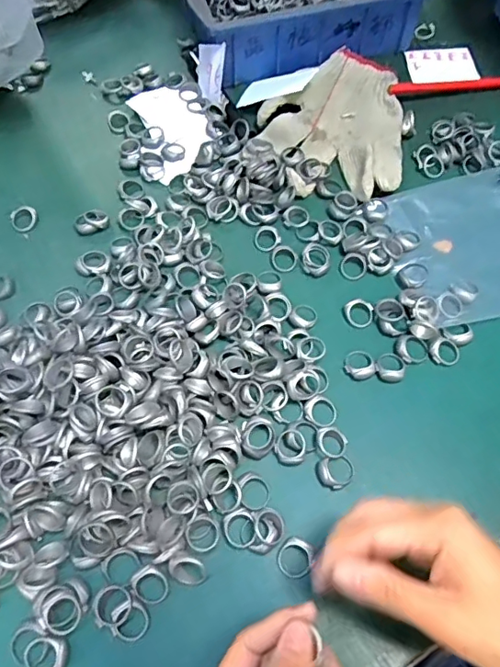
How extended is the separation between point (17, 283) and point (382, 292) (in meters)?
0.30

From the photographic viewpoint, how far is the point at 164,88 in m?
0.55

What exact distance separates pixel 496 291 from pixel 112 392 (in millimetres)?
313

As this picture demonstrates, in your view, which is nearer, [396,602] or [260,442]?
[396,602]

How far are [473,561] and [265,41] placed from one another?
0.50 m

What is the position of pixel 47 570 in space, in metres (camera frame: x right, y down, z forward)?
(-0.124, 0.145, 0.320)

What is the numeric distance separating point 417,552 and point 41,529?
22.8cm

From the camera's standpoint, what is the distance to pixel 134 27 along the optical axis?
61.4 cm

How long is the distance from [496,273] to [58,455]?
1.215ft

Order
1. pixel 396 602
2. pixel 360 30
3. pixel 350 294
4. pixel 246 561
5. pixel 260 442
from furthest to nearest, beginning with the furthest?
pixel 360 30 → pixel 350 294 → pixel 260 442 → pixel 246 561 → pixel 396 602

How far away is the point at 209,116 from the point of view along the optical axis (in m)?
0.53

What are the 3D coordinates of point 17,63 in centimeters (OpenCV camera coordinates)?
(-22.6, -26.2, 50.8)

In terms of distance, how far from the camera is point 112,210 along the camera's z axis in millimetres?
474

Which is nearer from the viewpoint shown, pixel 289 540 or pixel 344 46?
pixel 289 540

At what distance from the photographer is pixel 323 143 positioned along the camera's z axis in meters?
0.51

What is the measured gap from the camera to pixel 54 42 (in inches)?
23.42

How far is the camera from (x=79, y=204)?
1.566ft

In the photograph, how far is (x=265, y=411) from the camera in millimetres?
376

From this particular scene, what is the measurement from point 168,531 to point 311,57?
1.622 feet

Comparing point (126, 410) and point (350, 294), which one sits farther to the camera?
point (350, 294)

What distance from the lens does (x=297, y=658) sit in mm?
244

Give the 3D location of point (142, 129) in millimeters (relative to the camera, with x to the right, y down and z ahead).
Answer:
(-107, -204, 520)

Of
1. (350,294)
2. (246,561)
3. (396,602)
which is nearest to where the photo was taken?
(396,602)
